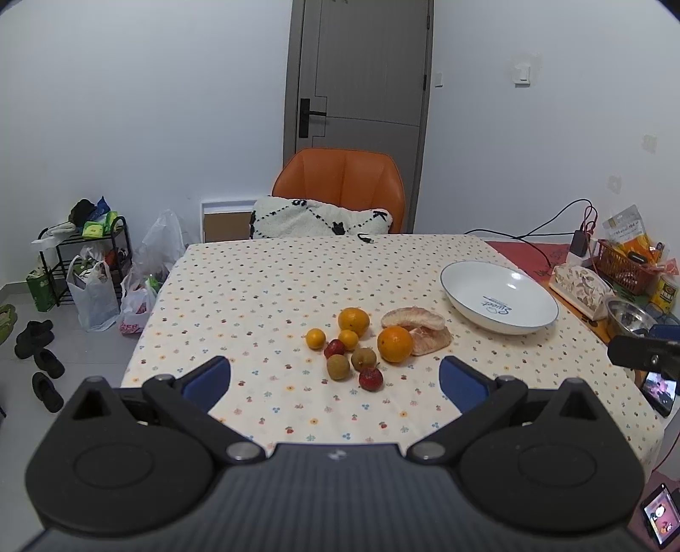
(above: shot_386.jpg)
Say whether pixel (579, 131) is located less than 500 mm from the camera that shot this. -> no
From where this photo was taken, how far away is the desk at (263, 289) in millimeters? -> 483 mm
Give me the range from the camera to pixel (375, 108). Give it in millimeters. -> 1661 mm
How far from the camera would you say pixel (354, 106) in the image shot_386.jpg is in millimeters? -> 1629 mm
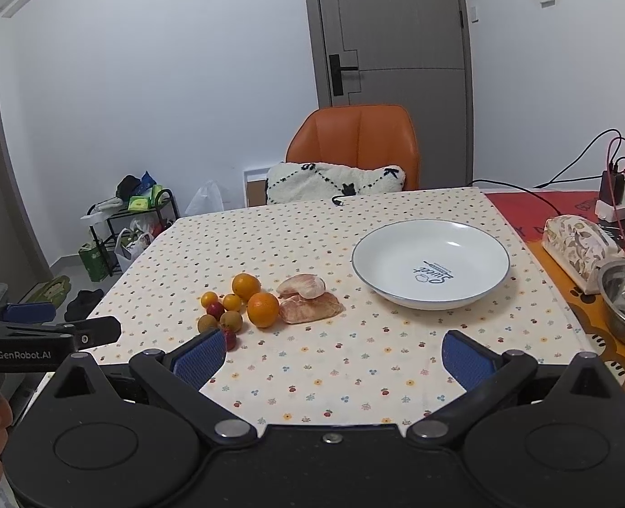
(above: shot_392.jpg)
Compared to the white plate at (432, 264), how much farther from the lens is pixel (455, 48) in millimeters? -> 1043 mm
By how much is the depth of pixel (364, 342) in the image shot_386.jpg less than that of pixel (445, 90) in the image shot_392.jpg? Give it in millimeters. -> 1231 mm
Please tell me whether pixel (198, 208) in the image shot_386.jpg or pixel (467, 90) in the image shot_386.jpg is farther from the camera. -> pixel (198, 208) in the image shot_386.jpg
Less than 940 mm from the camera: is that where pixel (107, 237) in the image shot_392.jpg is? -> no
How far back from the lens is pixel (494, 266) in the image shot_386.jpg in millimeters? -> 529 mm
